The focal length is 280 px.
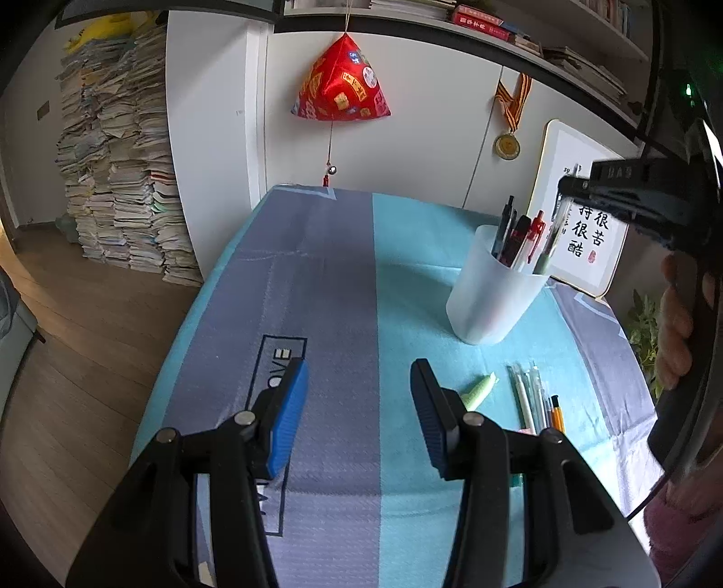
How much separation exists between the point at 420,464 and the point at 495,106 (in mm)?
670

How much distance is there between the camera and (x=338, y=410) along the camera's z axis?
0.191m

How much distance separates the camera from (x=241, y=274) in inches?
10.73

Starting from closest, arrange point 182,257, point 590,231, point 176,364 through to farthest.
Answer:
1. point 176,364
2. point 590,231
3. point 182,257

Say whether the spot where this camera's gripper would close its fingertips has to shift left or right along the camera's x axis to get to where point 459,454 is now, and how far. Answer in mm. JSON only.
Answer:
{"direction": "right", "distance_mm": 27}

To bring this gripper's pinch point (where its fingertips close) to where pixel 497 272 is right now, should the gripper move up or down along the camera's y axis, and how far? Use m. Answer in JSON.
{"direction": "up", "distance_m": 0.052}

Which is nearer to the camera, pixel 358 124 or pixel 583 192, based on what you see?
pixel 583 192

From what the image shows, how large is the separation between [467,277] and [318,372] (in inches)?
5.79

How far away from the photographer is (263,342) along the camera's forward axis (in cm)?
22.2

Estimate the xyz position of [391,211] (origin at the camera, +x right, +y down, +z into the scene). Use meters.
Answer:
(0.042, -0.129, 0.409)

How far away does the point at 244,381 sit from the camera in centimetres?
19.4

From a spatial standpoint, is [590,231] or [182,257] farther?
[182,257]

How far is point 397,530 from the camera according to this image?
0.130 m

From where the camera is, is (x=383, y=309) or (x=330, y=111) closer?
(x=383, y=309)

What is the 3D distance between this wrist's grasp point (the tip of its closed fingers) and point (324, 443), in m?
0.083

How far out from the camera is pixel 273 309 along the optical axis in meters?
0.248

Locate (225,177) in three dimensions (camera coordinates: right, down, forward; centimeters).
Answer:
(-33.8, -28.9, 57.3)

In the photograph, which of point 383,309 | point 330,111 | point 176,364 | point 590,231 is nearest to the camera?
point 176,364

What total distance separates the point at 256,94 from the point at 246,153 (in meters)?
0.147

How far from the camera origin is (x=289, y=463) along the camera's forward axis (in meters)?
0.156

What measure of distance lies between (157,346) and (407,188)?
914mm

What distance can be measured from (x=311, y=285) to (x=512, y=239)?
19.9cm

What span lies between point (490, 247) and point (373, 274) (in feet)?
0.414

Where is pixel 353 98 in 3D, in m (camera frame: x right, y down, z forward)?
(-0.017, -0.346, 0.398)

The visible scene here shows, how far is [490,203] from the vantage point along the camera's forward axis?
643mm

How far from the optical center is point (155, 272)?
0.931 m

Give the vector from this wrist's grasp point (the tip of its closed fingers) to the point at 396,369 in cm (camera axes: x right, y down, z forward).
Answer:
(2.7, 2.6, 9.1)
